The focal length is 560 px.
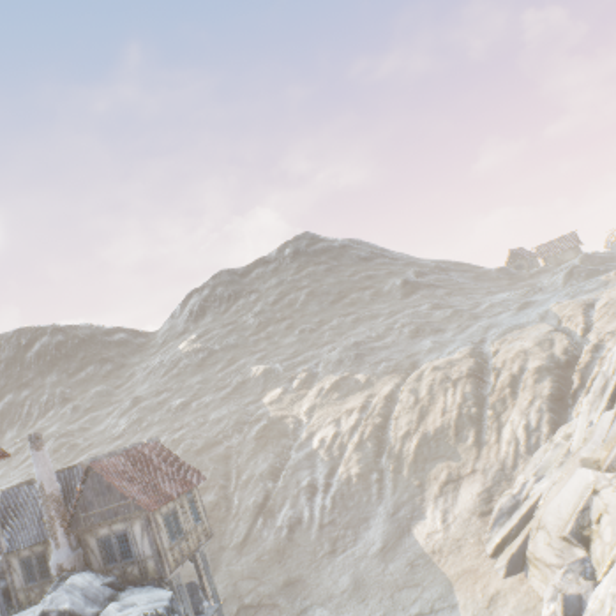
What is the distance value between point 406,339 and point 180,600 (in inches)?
2427

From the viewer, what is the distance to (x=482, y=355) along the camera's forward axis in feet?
213

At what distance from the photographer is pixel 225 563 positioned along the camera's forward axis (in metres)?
46.7

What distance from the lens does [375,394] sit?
220ft

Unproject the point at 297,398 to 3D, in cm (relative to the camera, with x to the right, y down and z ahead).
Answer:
(-195, 1225, 7515)

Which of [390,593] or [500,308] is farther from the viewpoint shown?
[500,308]

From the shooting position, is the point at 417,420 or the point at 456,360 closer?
the point at 417,420

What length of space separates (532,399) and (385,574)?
63.1 ft

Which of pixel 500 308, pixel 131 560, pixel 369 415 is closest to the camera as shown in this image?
pixel 131 560

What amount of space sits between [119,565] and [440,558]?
23.6 m

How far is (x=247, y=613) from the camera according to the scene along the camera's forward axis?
131 feet

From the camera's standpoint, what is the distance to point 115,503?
24494 millimetres

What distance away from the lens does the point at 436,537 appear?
42.1m

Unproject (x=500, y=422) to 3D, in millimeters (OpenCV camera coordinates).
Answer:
(15310, 9804, 50159)

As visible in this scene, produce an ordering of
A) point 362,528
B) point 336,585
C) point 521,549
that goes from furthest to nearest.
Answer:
point 362,528 → point 336,585 → point 521,549

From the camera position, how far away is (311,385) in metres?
77.7

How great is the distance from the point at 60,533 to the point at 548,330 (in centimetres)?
5139

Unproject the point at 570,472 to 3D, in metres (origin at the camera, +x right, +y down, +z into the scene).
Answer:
(14.76, 9.75, 35.75)

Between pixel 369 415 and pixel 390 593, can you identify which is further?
pixel 369 415

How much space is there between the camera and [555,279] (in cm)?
8797

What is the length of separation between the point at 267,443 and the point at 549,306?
1427 inches

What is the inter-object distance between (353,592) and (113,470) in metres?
22.3

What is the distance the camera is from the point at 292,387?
260 feet
